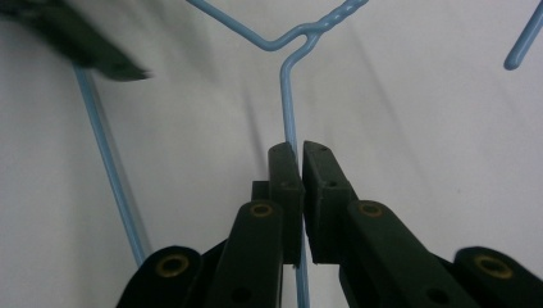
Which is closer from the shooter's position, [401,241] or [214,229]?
[401,241]

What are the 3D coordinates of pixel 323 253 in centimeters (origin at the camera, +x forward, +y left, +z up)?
(8.1, -1.6, -2.9)

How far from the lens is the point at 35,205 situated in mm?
134

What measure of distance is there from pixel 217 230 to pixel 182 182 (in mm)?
30

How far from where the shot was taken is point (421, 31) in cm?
18.7

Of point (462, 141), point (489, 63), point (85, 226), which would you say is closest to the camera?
point (85, 226)

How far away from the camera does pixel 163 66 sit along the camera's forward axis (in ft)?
0.54

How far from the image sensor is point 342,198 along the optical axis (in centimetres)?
7.8

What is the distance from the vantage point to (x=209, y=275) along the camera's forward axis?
2.36 inches

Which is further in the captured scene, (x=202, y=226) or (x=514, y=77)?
(x=514, y=77)

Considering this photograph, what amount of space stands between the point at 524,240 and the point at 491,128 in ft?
0.21

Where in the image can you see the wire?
(286,96)

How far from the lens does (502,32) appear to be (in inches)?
7.57

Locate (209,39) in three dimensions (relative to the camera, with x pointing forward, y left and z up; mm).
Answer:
(171, 38, 71)

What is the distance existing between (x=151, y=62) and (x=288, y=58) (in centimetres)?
8.2

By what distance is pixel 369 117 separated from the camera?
163 millimetres

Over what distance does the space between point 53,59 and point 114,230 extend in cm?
10.7

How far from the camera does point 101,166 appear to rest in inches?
5.61
